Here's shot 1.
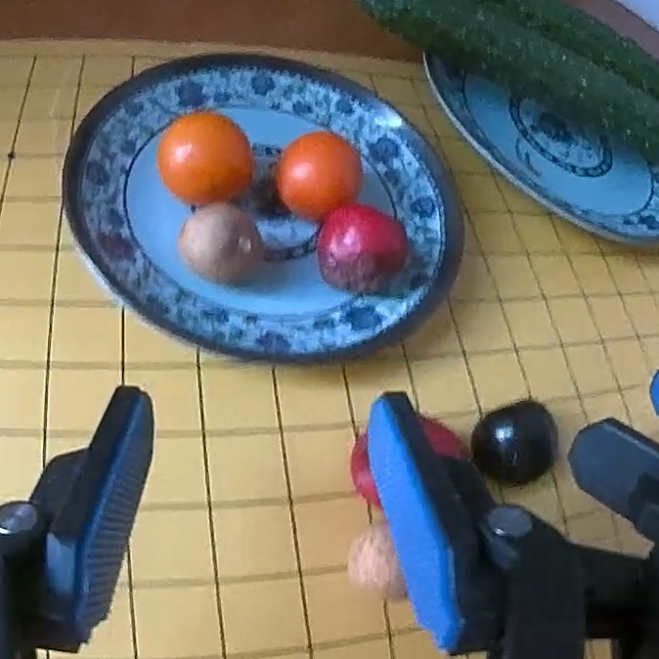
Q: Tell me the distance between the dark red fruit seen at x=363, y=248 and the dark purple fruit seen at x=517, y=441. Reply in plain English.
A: ~7.7 cm
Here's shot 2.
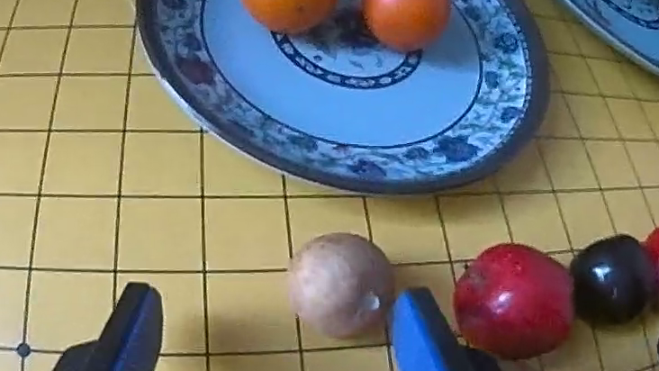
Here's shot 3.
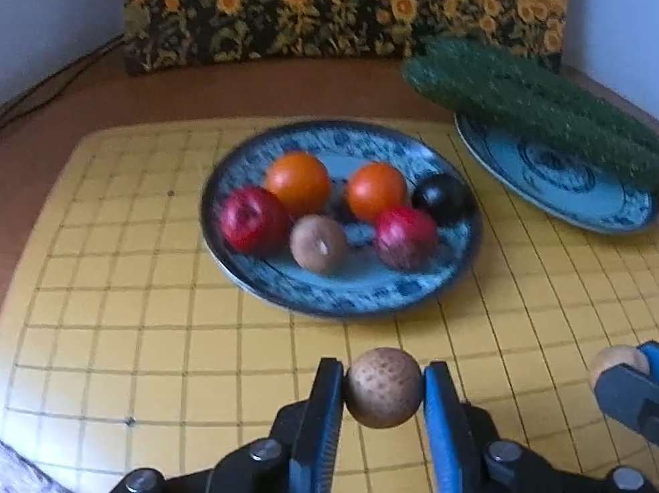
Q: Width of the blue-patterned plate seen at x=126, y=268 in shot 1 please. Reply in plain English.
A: Just about 14.7 cm.
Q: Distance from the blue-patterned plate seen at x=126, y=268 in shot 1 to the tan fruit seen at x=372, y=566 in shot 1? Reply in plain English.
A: Close to 11.7 cm.
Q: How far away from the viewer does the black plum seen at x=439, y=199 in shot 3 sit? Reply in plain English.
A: It's roughly 20.8 cm from the lens.
